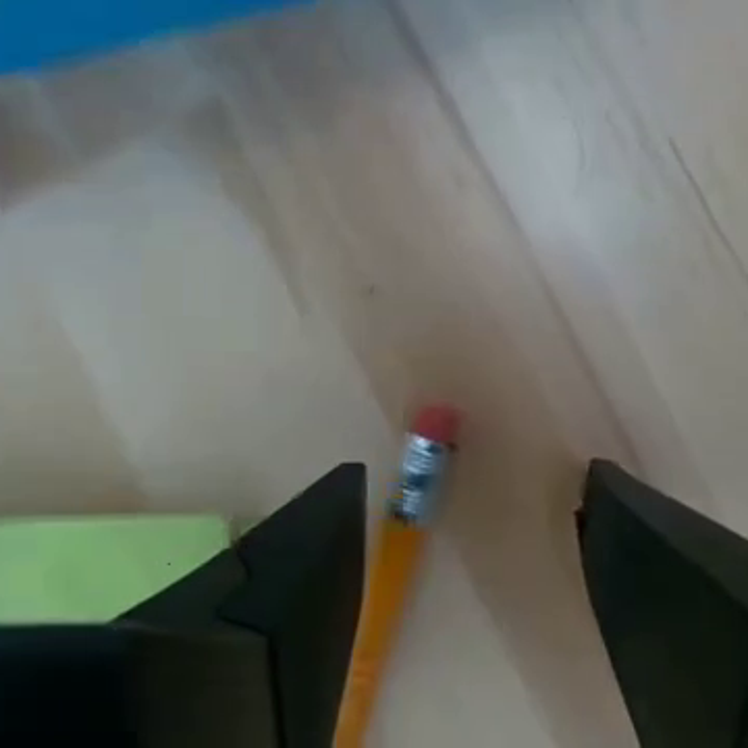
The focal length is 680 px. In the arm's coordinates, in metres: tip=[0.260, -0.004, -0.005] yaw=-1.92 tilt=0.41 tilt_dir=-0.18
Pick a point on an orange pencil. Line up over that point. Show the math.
Orange pencil: pixel (414, 495)
Spot straight below the gripper: (474, 488)
Gap right in the picture ≈ -0.010 m
Gap up in the picture ≈ -0.001 m
Picture right, in the arm's axes = (cos(yaw), sin(yaw)) = (cos(-1.92), sin(-1.92)) = (-0.342, -0.940)
Picture up, in the arm's axes = (-sin(yaw), cos(yaw)) = (0.940, -0.342)
Move = gap right × picture right + gap up × picture up = -0.010 × (-0.342, -0.940) + (-0.001) × (0.940, -0.342) = (0.002, 0.010) m
Target = tip + move = (0.260, -0.004) + (0.002, 0.010) = (0.262, 0.006) m
Distance to move = √(0.002² + 0.010²) = 0.010 m
Lined up already (within 0.02 m)? 0.010 < 0.02, so yes
